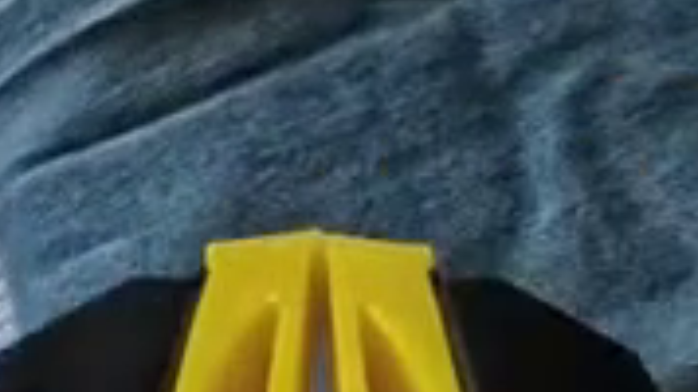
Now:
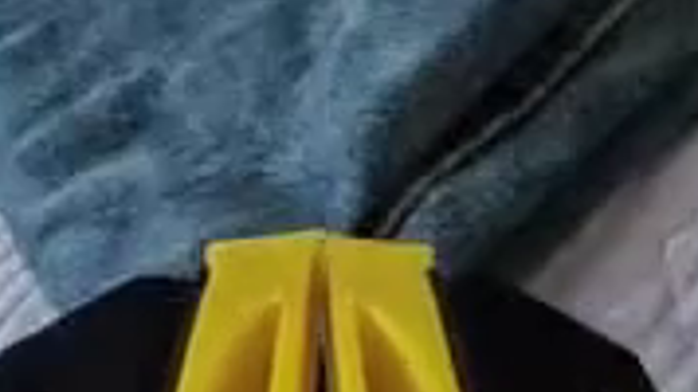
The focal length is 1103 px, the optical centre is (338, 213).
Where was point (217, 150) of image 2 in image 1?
out of view
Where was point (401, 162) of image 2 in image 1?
out of view
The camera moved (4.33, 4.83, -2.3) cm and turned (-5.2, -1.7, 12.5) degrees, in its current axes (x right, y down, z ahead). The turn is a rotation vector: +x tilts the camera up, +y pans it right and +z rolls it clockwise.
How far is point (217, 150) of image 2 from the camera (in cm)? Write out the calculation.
Same point in image 1: out of view, so can't triangulate
Estimated depth ≈ 24.1 cm
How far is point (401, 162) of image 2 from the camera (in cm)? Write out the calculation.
Same point in image 1: out of view, so can't triangulate
Estimated depth ≈ 22.4 cm
